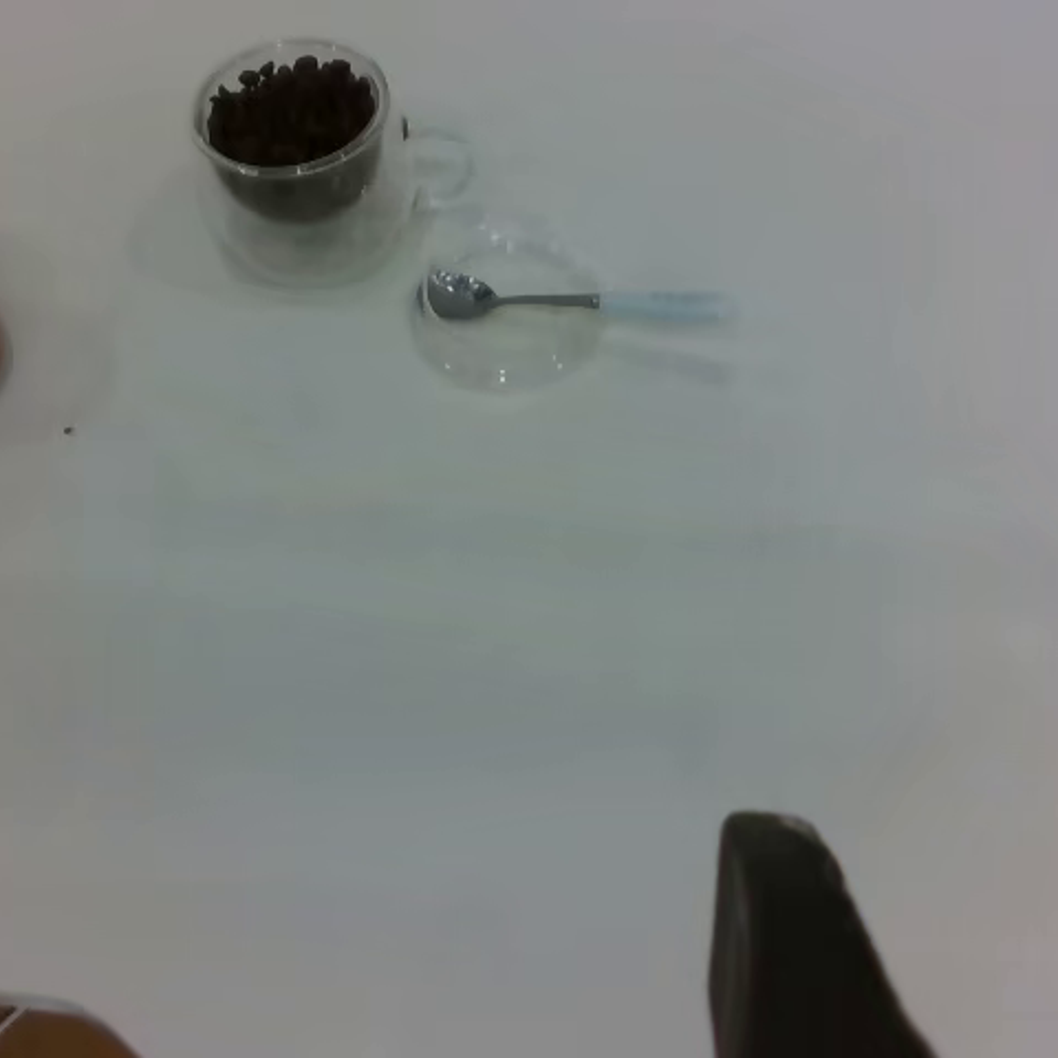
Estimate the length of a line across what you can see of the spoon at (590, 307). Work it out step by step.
Real size ≈ 13.5 cm
Opposite edges: (425, 293), (726, 319)
Apparent size = sqrt((726 - 425)^2 + (319 - 293)^2) = 302 px
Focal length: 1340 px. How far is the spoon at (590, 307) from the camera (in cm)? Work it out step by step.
Distance from the camera = focal length * real size / apparent size = 1340 * 13.5 / 302 = 59.9 cm
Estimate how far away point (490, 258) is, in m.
0.620
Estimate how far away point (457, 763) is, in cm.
49.6
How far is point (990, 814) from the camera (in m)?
0.474
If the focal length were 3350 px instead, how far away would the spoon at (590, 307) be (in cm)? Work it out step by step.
Distance from the camera = focal length * real size / apparent size = 3350 * 13.5 / 302 = 149.8 cm
